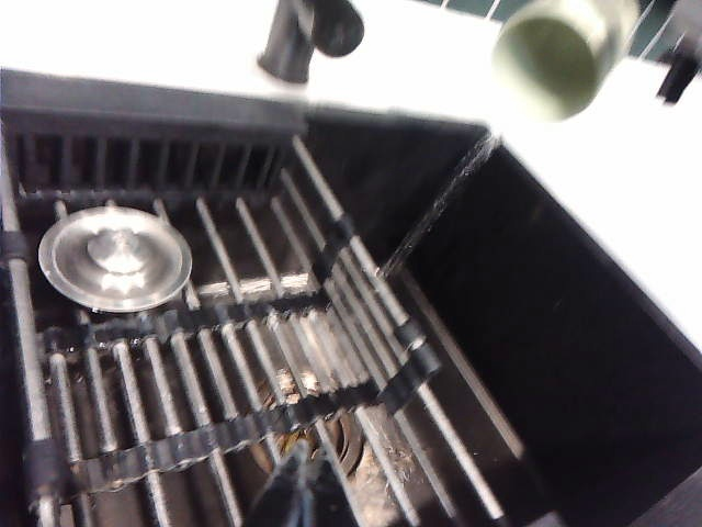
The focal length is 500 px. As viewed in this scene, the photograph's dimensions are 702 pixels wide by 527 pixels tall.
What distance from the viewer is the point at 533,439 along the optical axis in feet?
1.69

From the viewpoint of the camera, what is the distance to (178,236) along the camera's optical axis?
34.4 cm

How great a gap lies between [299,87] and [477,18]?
0.28 m

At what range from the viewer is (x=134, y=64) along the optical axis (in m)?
0.37

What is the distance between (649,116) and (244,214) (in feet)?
2.61

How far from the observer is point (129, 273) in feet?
1.01

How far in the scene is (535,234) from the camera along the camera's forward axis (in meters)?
0.50

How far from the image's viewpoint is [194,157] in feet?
1.19

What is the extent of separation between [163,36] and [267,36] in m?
0.11

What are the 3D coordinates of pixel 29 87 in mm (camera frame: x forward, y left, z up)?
(297, 197, 106)

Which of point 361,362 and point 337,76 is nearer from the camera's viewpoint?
point 361,362

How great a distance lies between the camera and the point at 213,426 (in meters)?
0.28

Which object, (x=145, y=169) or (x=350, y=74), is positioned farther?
(x=350, y=74)

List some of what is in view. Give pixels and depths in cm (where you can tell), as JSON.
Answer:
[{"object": "round steel drain cover", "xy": [115, 258], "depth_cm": 30.5}, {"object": "mug", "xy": [559, 60]}]

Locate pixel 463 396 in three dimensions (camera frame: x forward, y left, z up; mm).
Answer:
(546, -113, -145)

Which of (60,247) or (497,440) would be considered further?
(497,440)

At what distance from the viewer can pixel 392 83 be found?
53.1 cm

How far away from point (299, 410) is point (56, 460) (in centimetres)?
14.5
